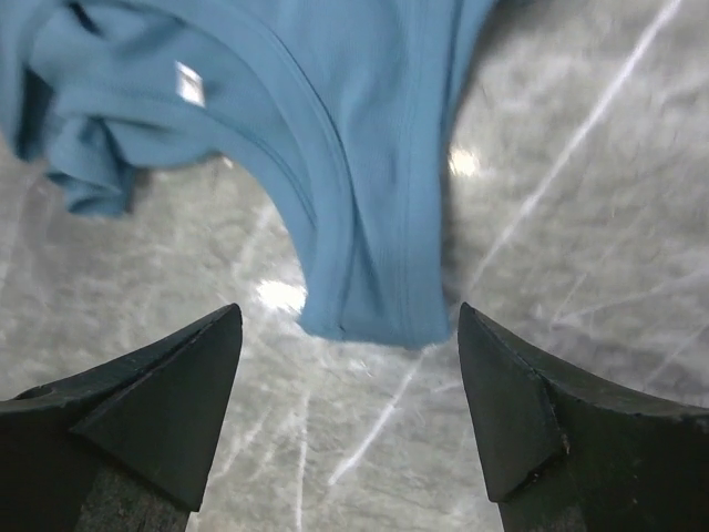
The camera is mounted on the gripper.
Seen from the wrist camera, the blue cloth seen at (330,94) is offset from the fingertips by 1.1 centimetres to the left.
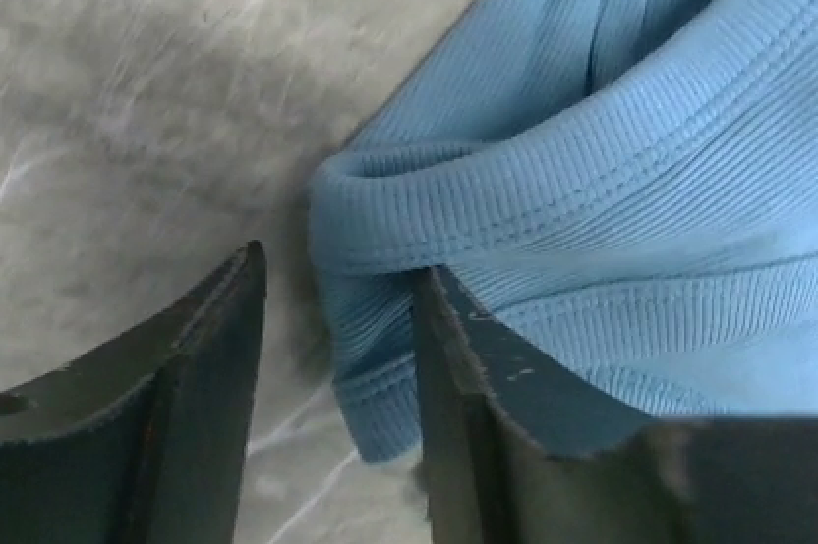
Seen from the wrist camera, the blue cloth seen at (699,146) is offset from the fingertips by 6.5 centimetres to the right.
